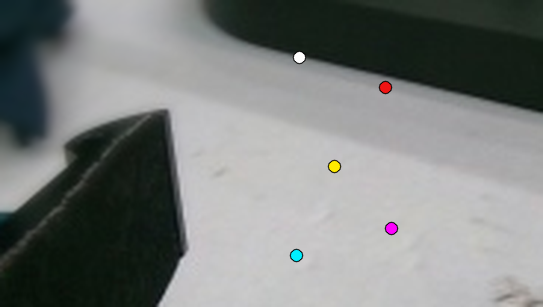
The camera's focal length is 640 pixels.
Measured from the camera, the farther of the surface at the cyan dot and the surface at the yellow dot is the surface at the yellow dot.
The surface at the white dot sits 0.267m from the camera.
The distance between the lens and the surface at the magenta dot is 0.181m.
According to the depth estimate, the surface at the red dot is 0.239m from the camera.
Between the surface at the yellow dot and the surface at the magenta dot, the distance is 0.034m.
